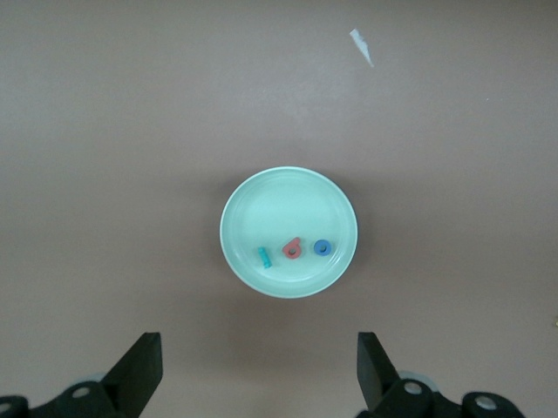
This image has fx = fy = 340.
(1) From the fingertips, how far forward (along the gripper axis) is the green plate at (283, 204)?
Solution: Around 34.1 cm
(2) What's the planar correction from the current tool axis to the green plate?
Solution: Right: 1.3 cm, then up: 4.5 cm
